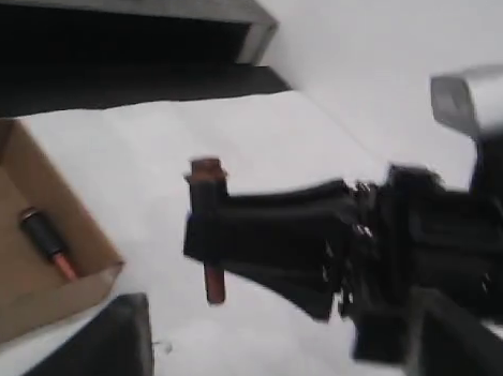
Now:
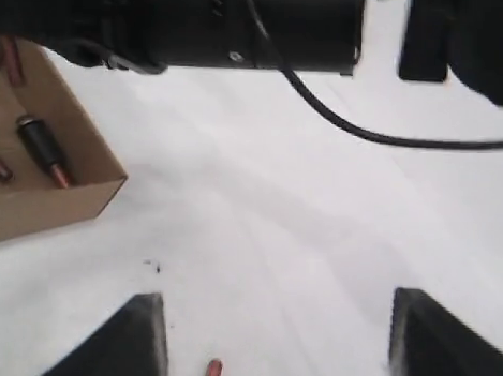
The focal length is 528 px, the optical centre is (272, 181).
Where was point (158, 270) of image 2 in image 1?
[169, 350]
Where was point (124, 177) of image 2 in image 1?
[123, 262]
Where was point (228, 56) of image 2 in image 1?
moved
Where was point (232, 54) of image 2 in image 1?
moved
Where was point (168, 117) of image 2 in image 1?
[174, 184]
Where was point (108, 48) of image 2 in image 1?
moved
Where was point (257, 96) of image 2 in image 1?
[265, 148]
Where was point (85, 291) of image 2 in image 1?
out of view
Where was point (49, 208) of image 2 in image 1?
[50, 305]
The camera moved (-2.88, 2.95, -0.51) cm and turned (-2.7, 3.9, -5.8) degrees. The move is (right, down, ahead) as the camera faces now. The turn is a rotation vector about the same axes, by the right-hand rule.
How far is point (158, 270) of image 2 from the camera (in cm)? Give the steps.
Same point in image 1: (169, 350)
Lens distortion: small
Without the rotation = (169, 350) rotated by (2.7, -3.9, 5.8) degrees = (117, 313)
Disparity in y = 313 − 270 = 43 px
Pixels from centre = 313 − 181 = 132 px
Depth = (focal length × move down − pixels from centre × move ahead) ÷ disparity = (528 × 2.95 − 132 × (-0.51)) ÷ 43 = (1557.6 − (-67.32)) ÷ 43 = 1624.92 ÷ 43 = 37.8 cm
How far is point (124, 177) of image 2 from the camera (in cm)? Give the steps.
Same point in image 1: (123, 262)
Lens distortion: small
Without the rotation = (123, 262) rotated by (2.7, -3.9, 5.8) degrees = (78, 221)
Disparity in x = 78 − 124 = -46 px
Pixels from centre = 78 − 272 = -194 px
Depth = (focal length × move right − pixels from centre × move ahead) ÷ disparity = (528 × (-2.88) − (-194) × (-0.51)) ÷ (-46) = (-1520.64 − 98.94) ÷ (-46) = -1619.58 ÷ (-46) = 35.2 cm
